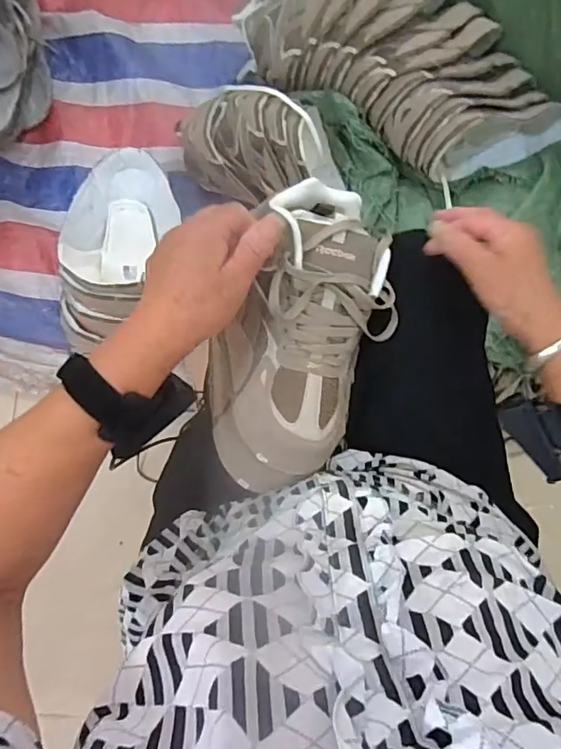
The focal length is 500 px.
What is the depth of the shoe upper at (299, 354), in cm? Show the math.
Opposite edges: (356, 195), (243, 488)
Real size ≈ 26.1 cm
Size in pixels = √((356 − 243)² + (488 − 195)²) = 314 px
Depth = focal length × real size ÷ size in pixels = 500 × 26.1 ÷ 314 = 41.6 cm
